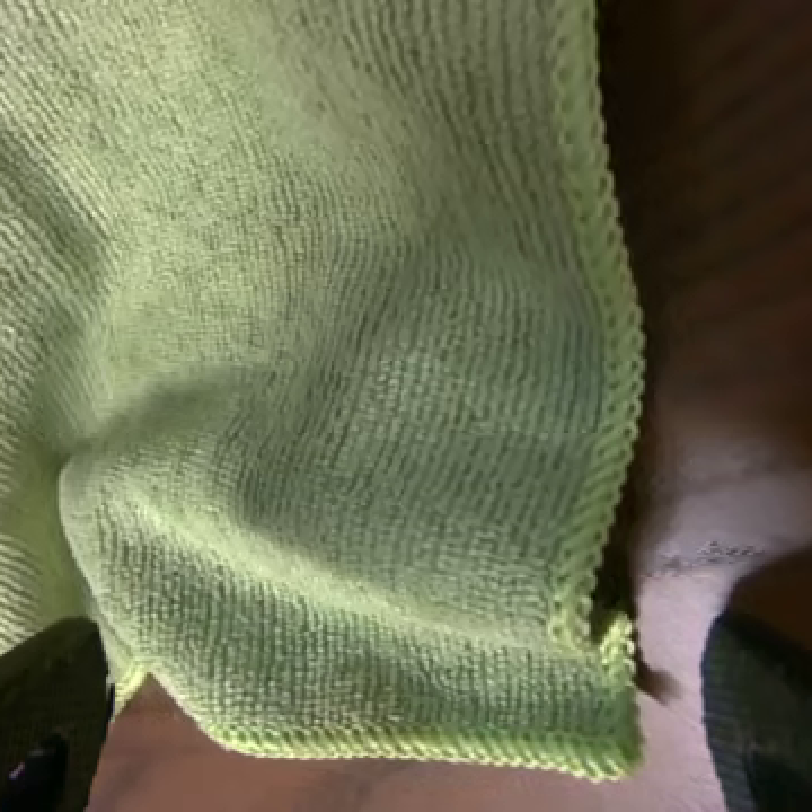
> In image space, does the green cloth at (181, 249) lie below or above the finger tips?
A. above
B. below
A
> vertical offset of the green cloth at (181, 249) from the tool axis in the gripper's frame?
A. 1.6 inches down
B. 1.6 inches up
B
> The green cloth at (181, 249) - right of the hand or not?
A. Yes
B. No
B
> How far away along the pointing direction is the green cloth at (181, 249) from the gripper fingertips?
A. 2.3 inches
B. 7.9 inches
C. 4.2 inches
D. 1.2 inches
A
